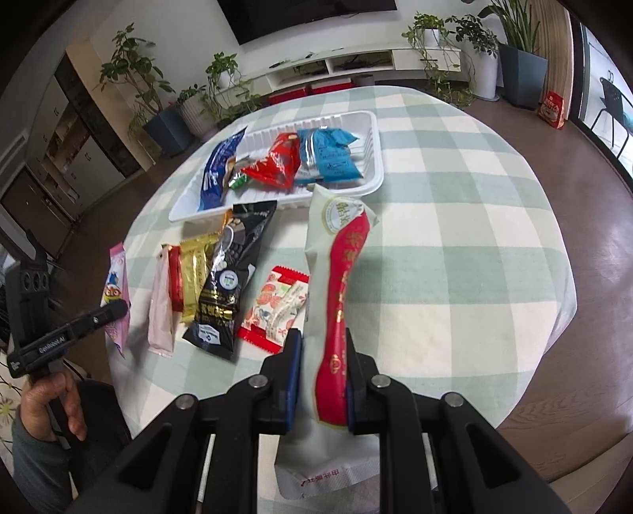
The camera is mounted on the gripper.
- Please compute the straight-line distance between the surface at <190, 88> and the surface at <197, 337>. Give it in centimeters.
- It's about 243.2 cm.
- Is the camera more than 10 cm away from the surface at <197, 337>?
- yes
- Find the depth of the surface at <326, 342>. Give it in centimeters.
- Close to 8.9 cm.
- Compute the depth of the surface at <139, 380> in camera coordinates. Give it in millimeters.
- 197 mm.
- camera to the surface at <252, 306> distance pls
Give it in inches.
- It's roughly 8.2 in from the lens.
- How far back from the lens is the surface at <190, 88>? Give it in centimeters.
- Its depth is about 149.8 cm.
